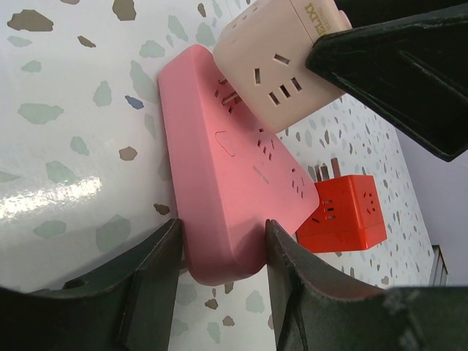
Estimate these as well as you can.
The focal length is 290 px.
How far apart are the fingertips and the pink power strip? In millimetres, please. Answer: 25 millimeters
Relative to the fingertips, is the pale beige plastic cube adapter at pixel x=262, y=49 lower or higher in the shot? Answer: higher
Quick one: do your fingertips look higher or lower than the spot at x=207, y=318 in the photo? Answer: higher
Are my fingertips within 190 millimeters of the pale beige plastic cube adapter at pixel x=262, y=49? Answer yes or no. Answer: yes
